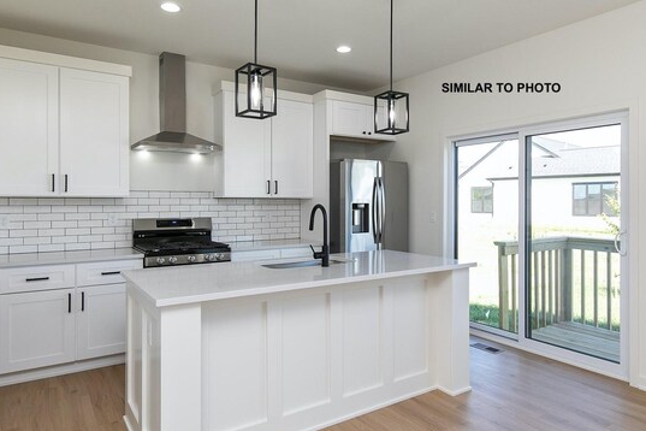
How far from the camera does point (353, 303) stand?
9.20ft

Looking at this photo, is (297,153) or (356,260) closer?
(356,260)

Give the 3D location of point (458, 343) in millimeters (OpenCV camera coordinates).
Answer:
(929, 874, 3140)

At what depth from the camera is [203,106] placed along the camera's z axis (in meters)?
4.73

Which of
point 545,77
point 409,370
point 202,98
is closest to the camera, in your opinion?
point 409,370

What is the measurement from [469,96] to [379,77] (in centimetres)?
114

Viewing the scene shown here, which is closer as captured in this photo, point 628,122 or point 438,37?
point 628,122

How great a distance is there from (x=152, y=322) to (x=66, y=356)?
1881 millimetres

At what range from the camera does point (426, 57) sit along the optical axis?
445 centimetres

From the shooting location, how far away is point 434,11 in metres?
3.43

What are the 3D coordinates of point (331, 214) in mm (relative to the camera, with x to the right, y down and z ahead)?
(90, -7, 4867)

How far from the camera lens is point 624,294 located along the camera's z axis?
3.42 m

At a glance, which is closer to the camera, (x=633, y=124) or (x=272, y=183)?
(x=633, y=124)

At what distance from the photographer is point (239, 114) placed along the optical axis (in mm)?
2603

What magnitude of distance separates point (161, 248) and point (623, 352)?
3724 mm

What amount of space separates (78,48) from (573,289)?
4.73m

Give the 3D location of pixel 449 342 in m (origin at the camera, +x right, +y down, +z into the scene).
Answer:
(0.86, 0.86, 3.12)

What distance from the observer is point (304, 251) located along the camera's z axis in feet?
15.5

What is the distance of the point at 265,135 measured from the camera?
4778 millimetres

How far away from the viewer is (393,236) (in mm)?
5006

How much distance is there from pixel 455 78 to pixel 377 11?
1.47 meters

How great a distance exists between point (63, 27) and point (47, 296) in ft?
7.00

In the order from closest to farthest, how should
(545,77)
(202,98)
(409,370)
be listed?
(409,370) → (545,77) → (202,98)
